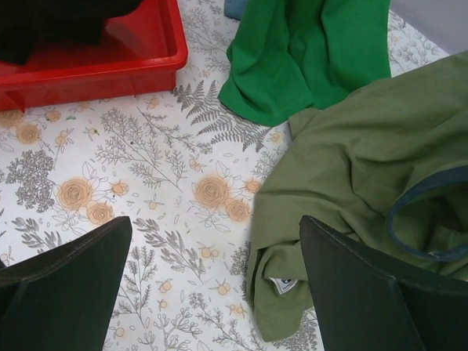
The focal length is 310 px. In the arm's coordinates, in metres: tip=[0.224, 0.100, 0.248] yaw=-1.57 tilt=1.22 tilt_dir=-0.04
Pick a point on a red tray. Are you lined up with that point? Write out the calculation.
Red tray: at (128, 43)
Spot straight below the gripper: (196, 266)
Error right in the image ≈ -0.109 m
Error up in the image ≈ 0.318 m
Image right, in the arm's axes = (cos(yaw), sin(yaw)) = (cos(-1.57), sin(-1.57)) = (0.001, -1.000)
Image up, in the arm's axes = (-sin(yaw), cos(yaw)) = (1.000, 0.001)
Move = error right × image right + error up × image up = -0.109 × (0.001, -1.000) + 0.318 × (1.000, 0.001) = (0.318, 0.109) m
Target = tip + move = (0.224, 0.100) + (0.318, 0.109) = (0.542, 0.209) m
Distance to move = √(0.318² + 0.109²) = 0.336 m
Lined up (within 0.02 m)? 0.336 ≥ 0.02, so no
